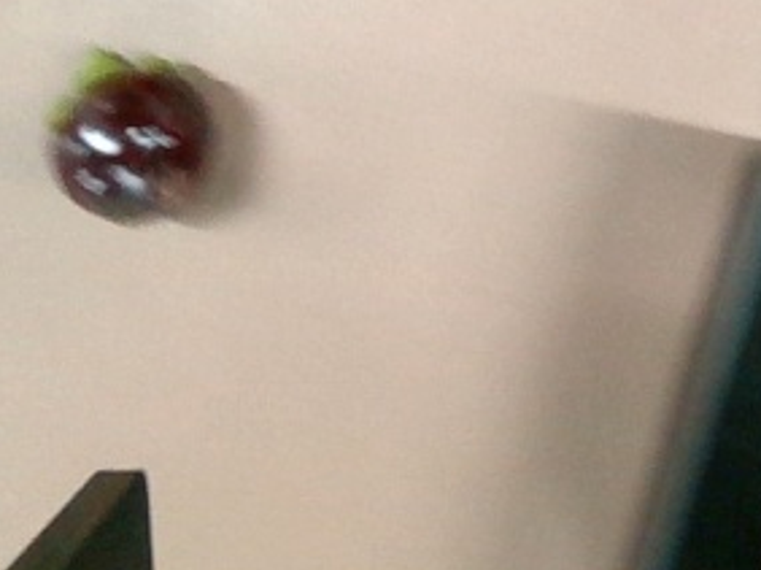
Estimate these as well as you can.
Prompt: To place the small dark maroon fruit seen at (x=130, y=139) at the horizontal centre of the image, should we move it left or right?
Options: right | left
Response: right

Prompt: Is the small dark maroon fruit seen at (x=130, y=139) less than 100 mm wide from edge to edge?
Options: Yes | No
Response: Yes

